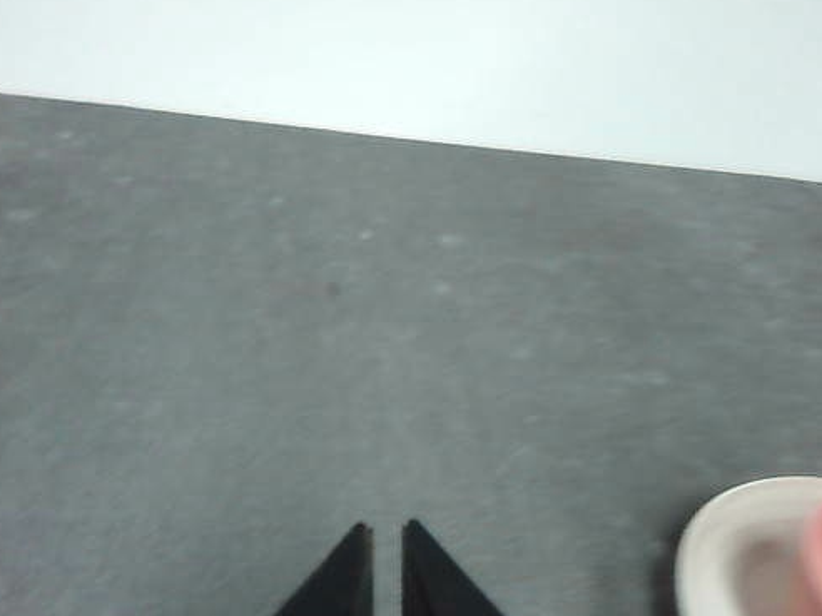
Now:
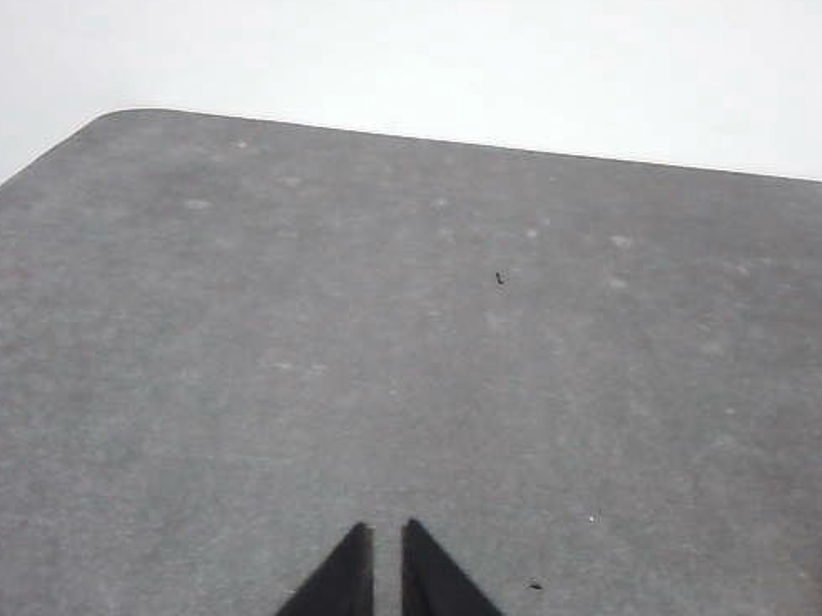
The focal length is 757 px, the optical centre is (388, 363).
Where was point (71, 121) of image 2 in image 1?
out of view
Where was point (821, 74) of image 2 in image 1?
[626, 65]
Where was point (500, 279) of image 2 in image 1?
[335, 290]
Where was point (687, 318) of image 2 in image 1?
[502, 322]
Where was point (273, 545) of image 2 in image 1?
[118, 603]
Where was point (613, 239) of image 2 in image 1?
[440, 238]
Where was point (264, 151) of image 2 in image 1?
[92, 143]
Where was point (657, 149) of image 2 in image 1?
[484, 134]
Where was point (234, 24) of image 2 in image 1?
[49, 4]
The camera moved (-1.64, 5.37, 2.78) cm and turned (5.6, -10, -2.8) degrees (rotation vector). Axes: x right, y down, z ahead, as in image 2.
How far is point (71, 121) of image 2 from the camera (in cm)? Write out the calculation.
In image 1: out of view, so can't triangulate
Estimated depth: about 70.7 cm
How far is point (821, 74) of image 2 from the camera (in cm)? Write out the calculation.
In image 1: (626, 65)
Lens distortion: small
With the camera's turn undone = (626, 65) rotated by (-5.6, 10, 2.8) degrees = (784, 145)
Disparity in y = 145 - 74 = 71 px
Pixels from centre = 145 - 363 = -218 px
Depth = (focal length * move down - pixels from centre * move ahead) / disparity = (757 * 5.37 - (-218) * 2.78) / 71 = (4065.09 - (-606.04)) / 71 = 4671.13 / 71 = 65.8 cm
